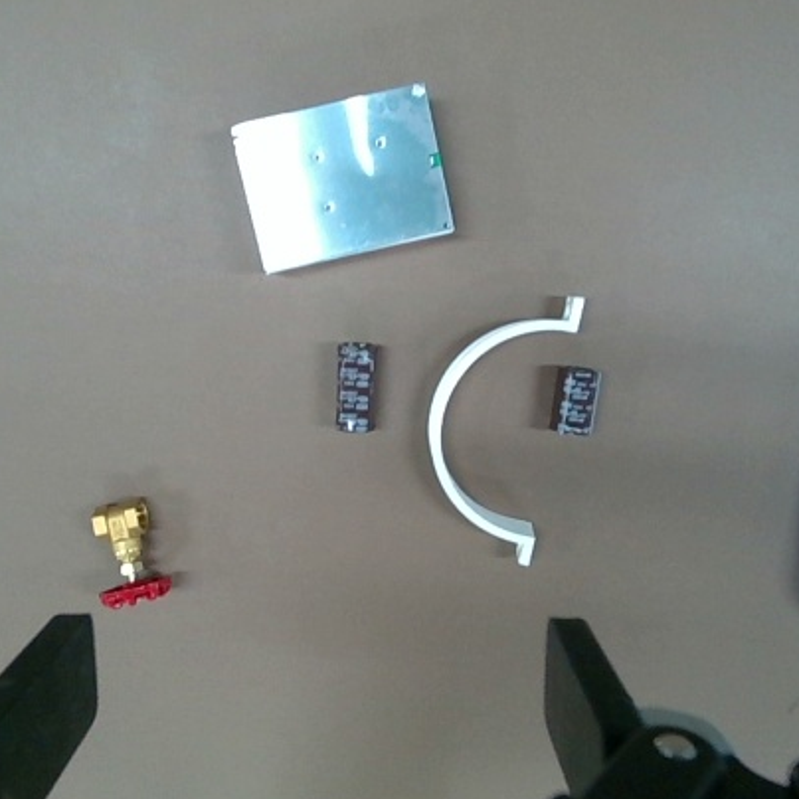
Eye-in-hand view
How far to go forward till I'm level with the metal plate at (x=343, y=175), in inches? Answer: 14.0 in.
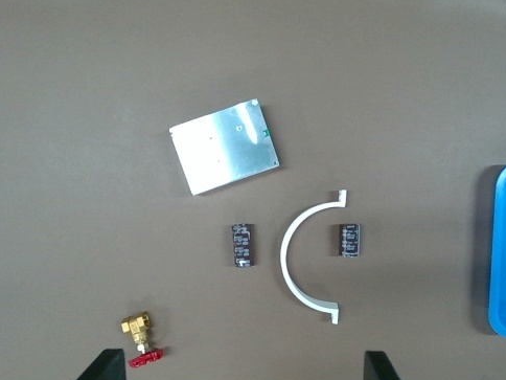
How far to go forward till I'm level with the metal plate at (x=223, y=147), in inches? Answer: 16.3 in.
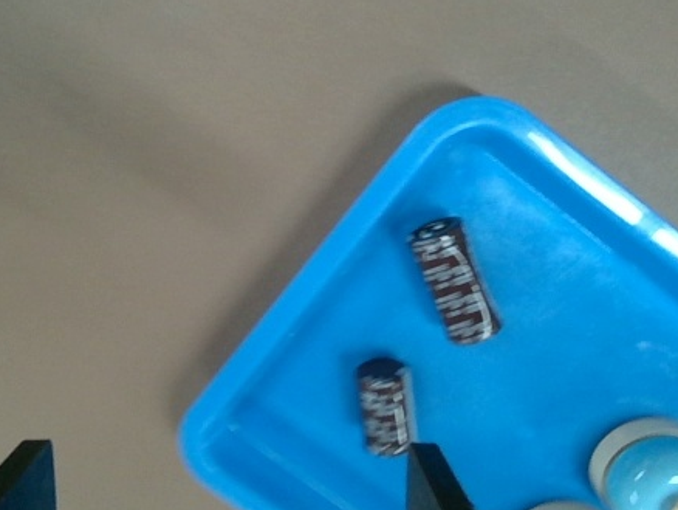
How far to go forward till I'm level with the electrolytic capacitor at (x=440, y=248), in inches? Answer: 5.2 in.
